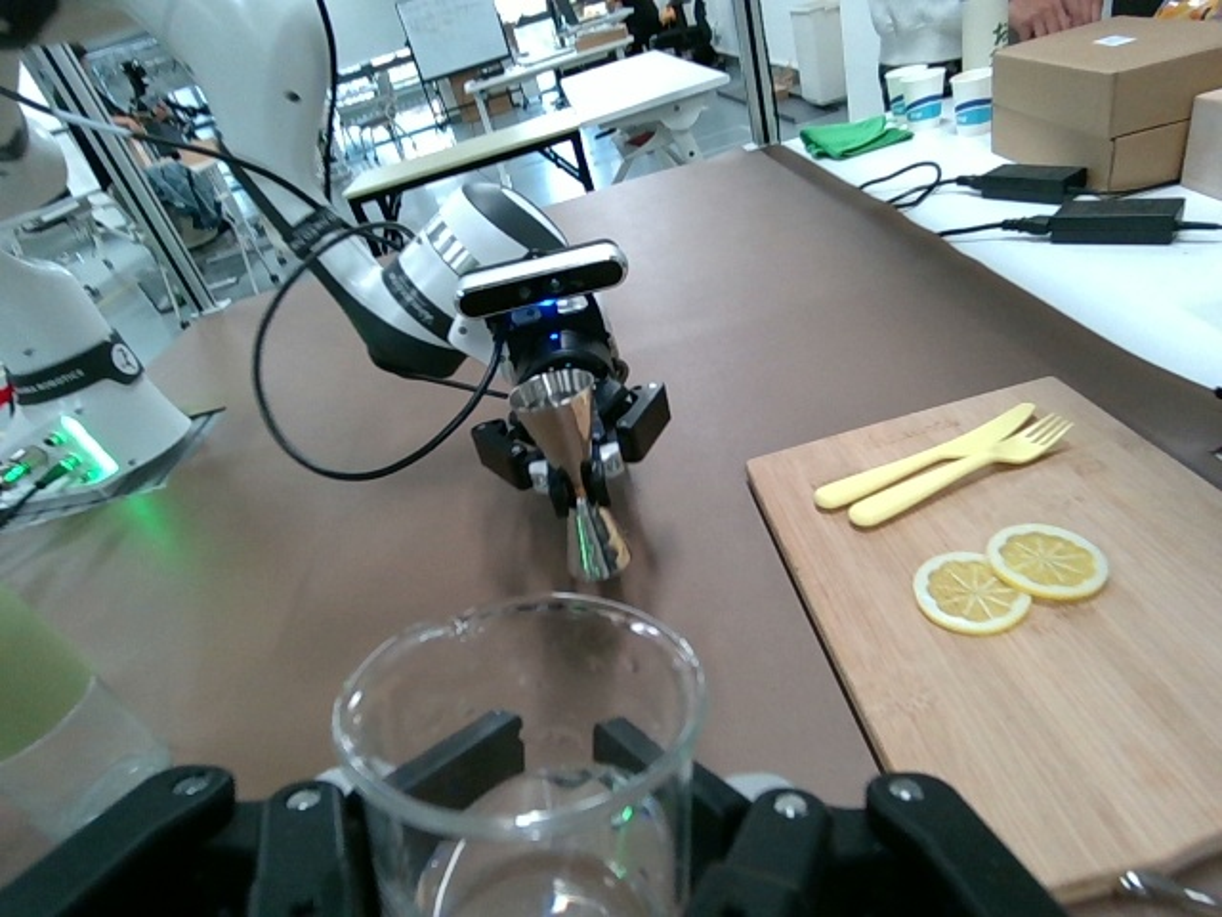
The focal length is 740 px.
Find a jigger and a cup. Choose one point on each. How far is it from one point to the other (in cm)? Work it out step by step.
Jigger: at (554, 402), depth ≈ 38.0 cm
Cup: at (489, 726), depth ≈ 14.2 cm
Offset in the image plane ≈ 8.2 cm
Depth offset = 38.0 − 14.2 = 23.8 cm
Straight-line distance = √(offset in the image plane² + depth offset²) = √(8.2² + 23.8²) = 25.2 cm
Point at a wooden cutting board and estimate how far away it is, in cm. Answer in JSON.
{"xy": [1072, 725], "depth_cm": 32.5}
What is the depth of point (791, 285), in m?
0.838
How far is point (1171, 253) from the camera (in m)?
0.689
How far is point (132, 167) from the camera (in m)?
1.312
